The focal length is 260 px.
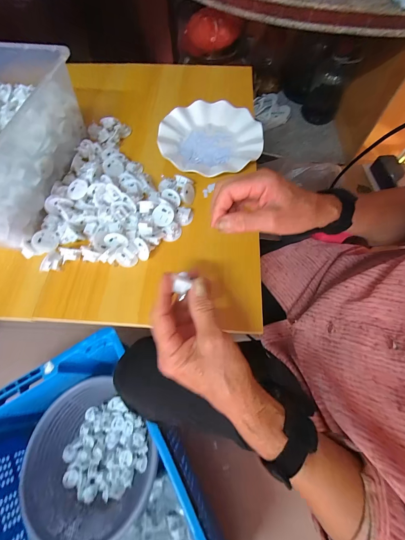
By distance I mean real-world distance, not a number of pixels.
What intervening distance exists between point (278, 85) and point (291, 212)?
1266mm

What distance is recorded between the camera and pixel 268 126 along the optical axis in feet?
3.582

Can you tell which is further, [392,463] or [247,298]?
[247,298]

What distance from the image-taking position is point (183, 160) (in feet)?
1.377

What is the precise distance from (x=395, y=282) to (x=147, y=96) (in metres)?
0.650

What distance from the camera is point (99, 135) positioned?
45.2cm

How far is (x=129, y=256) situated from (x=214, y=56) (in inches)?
38.78

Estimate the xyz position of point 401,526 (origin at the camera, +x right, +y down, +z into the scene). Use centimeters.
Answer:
(16.6, 20.7, 24.8)

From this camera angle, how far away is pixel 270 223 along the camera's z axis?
0.265 metres

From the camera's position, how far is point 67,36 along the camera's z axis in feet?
2.019

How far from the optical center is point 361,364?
1.006 ft

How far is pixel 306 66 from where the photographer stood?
3.417 ft

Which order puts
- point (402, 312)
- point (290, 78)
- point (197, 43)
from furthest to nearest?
1. point (290, 78)
2. point (197, 43)
3. point (402, 312)

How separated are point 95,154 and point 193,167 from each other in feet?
0.573

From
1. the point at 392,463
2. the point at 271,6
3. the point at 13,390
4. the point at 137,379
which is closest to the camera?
the point at 392,463

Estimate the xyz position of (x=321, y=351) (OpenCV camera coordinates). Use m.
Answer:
(0.162, 0.104, 0.370)

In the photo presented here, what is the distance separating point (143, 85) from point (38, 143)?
1.147 feet

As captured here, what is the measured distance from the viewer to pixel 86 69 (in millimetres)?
555

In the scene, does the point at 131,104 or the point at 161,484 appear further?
the point at 161,484

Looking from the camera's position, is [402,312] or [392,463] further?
[402,312]

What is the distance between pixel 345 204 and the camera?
0.293 meters

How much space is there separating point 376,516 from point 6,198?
504 mm

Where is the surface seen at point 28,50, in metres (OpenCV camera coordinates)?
(-0.266, -0.338, 0.352)
